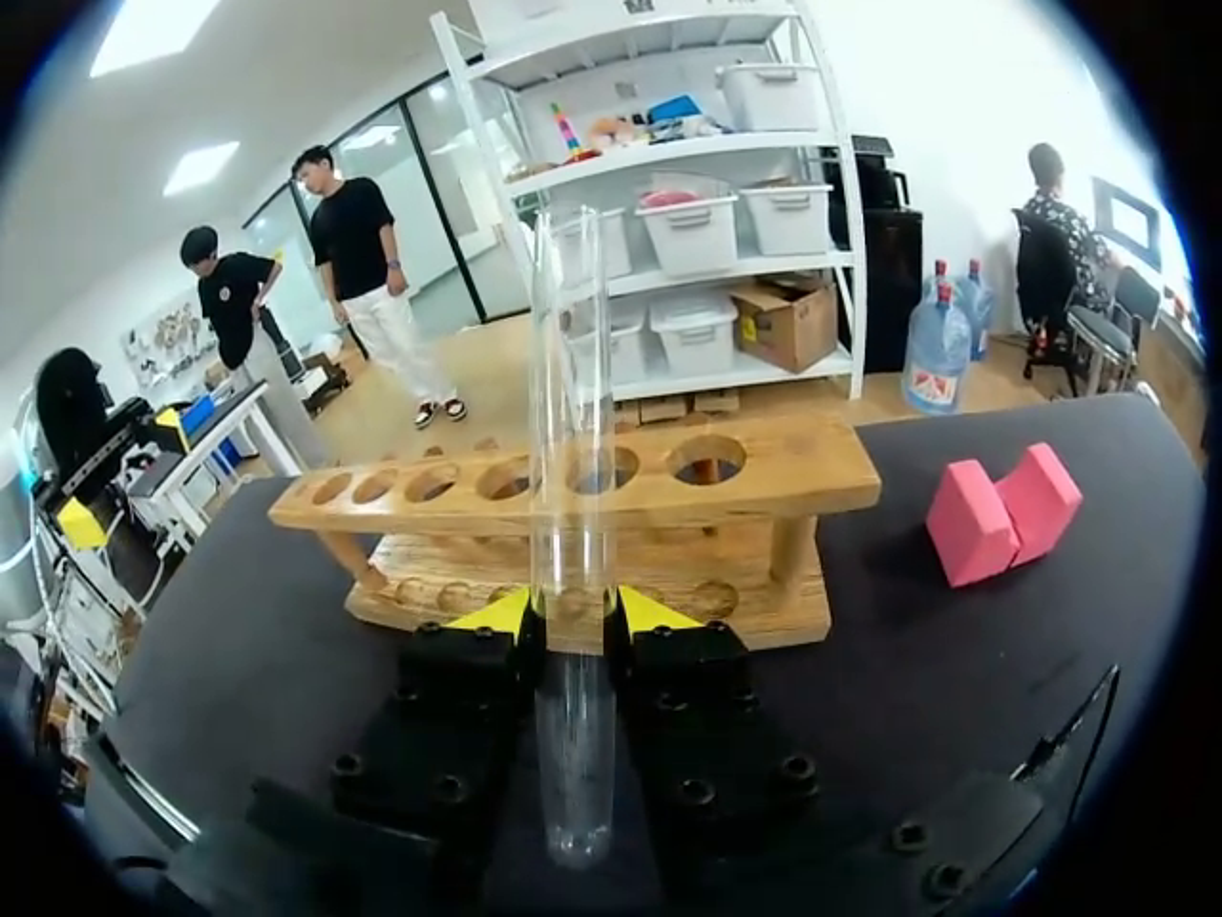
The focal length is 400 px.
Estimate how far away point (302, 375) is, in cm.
312.9
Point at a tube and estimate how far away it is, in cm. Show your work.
Location: (569, 362)
Edge pixels: (531, 536), (613, 536)
Size in pixels = 613 - 531 = 82 px
Actual size ~ 2.2 cm
Distance = focal length * actual size / size in pixels = 400 * 2.2 / 82 = 10.7 cm
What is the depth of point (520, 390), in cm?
213.8
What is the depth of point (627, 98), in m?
1.182
